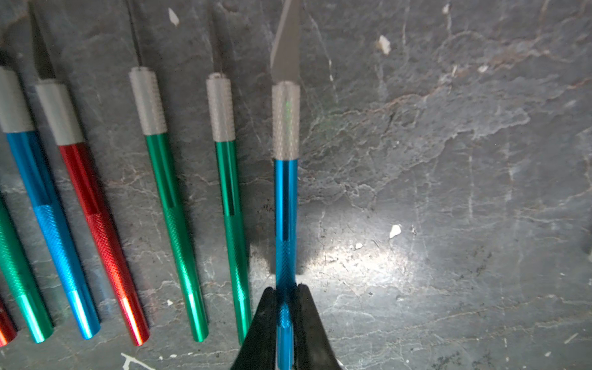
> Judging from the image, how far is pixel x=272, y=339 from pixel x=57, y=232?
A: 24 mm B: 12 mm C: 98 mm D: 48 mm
C
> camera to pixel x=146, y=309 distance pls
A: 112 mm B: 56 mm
A
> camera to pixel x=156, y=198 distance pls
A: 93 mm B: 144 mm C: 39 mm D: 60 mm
A
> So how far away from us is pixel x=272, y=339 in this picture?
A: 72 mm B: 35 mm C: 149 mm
A
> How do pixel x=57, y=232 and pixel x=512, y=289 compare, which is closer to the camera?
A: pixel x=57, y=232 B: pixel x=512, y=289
A
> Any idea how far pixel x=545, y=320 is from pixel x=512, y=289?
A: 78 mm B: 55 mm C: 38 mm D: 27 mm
D
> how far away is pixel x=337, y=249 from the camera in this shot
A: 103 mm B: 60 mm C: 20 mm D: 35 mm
A
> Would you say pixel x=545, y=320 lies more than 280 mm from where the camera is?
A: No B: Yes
A
